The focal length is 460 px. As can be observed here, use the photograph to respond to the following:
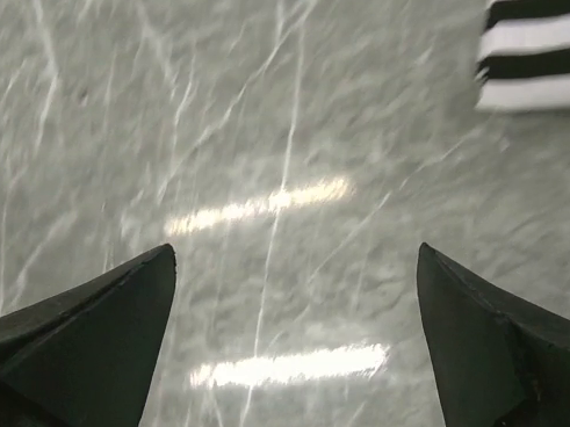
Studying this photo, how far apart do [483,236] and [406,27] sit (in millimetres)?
160

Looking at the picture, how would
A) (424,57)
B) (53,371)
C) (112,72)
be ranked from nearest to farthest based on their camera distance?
(53,371)
(424,57)
(112,72)

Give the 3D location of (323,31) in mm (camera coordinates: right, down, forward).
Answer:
(30, -141, 347)

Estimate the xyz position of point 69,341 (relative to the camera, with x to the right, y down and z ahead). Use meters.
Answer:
(-0.041, 0.024, 0.089)

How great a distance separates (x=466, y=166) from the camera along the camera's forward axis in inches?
12.20

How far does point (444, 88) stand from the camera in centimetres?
31.5

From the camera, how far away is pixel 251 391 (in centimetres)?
36.9

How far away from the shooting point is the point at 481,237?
0.306 m

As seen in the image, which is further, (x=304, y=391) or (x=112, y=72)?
(x=112, y=72)

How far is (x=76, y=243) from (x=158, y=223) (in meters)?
0.093

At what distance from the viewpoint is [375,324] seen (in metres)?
0.333

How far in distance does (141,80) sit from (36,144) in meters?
0.132

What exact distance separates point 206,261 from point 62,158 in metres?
0.182

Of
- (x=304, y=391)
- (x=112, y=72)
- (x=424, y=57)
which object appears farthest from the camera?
(x=112, y=72)

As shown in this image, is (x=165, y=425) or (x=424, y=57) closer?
(x=424, y=57)

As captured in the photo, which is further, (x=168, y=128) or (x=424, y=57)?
(x=168, y=128)

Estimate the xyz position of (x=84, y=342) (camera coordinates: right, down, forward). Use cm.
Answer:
(-4.0, 2.6, 9.4)

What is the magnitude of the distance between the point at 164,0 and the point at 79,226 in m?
0.219

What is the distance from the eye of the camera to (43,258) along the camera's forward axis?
0.449 metres

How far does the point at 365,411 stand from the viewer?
13.22 inches

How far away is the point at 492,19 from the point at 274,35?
165mm

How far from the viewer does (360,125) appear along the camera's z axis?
33.7cm

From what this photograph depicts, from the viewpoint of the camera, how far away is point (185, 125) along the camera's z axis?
39.1 cm
